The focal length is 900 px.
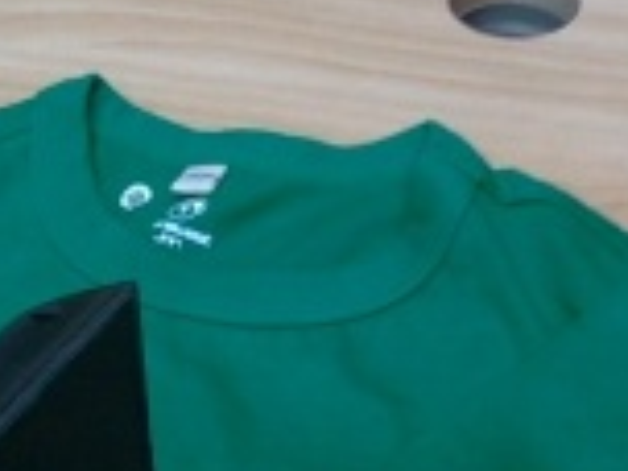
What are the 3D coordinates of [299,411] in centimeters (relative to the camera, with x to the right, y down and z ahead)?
(-0.3, 4.4, 22.1)

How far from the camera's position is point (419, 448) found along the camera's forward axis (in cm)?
21.0

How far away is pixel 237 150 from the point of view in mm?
289

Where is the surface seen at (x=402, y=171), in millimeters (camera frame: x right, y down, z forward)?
(28, -19, 274)

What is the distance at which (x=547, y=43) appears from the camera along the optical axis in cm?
32.0

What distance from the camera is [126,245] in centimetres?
26.6

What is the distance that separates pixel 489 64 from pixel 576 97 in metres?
0.034

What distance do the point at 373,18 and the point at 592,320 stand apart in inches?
6.39

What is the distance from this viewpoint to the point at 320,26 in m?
0.340

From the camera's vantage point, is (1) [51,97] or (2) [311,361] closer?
(2) [311,361]

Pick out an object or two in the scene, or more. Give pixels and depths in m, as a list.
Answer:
- sleeve [605, 423]: 0.206 m

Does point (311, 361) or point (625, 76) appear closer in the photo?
point (311, 361)

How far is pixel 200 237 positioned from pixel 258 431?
6.9 centimetres

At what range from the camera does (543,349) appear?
8.79 inches

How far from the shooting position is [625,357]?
0.217 metres

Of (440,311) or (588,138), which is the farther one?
(588,138)

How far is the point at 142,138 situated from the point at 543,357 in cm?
15.1

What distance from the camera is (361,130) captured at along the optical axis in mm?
297
